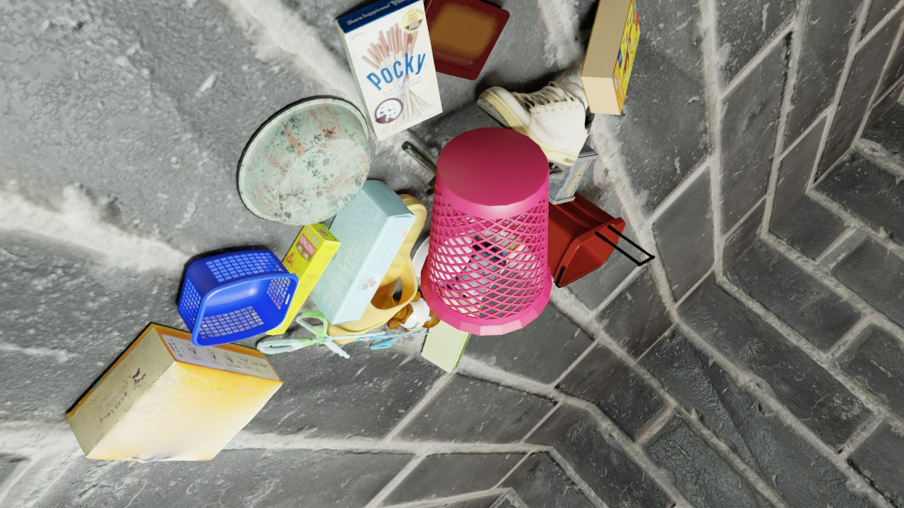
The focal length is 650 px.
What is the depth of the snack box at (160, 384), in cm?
76.8
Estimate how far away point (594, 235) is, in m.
1.066
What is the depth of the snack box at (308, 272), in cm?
77.9
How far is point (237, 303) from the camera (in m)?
0.682
